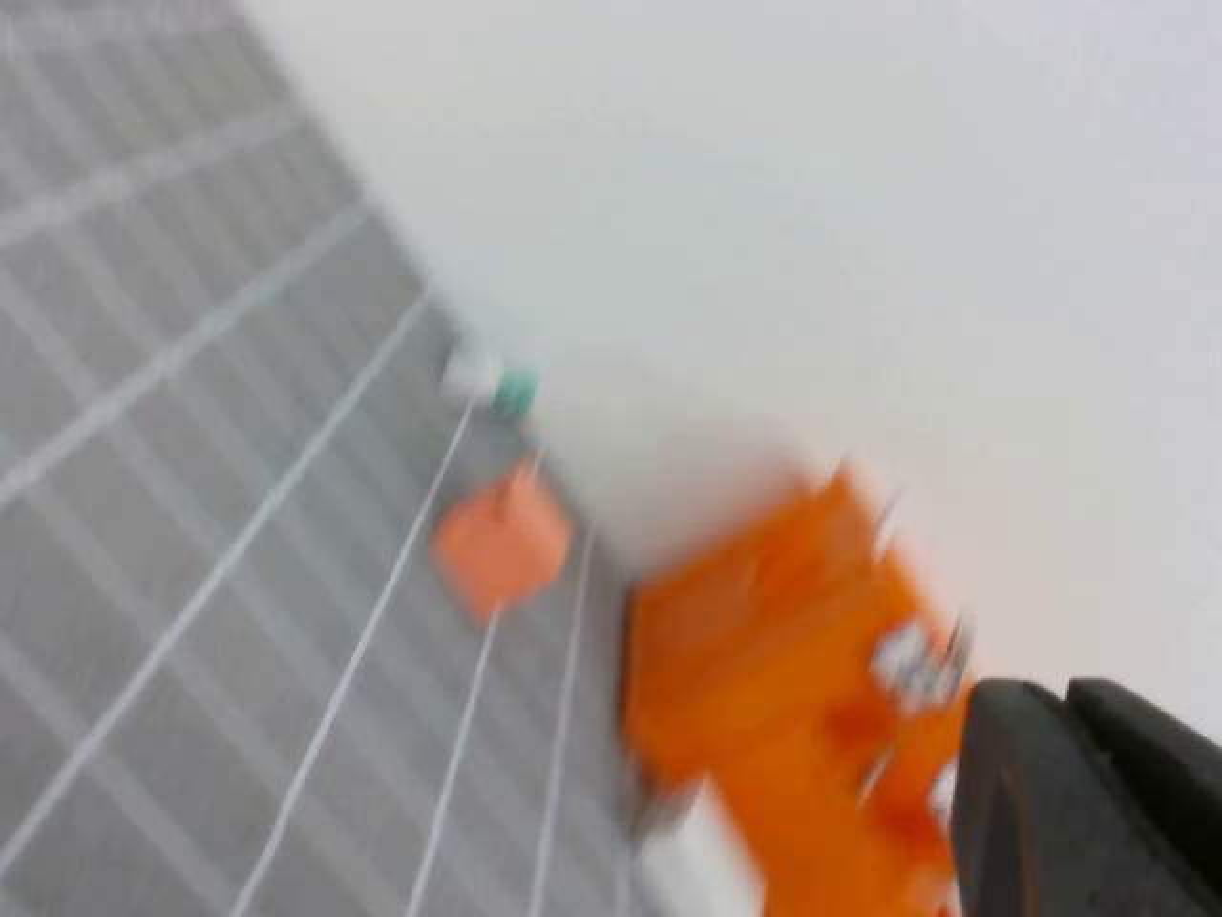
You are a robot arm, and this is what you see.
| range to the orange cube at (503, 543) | 0.435 meters |
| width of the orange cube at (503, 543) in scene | 0.054 meters |
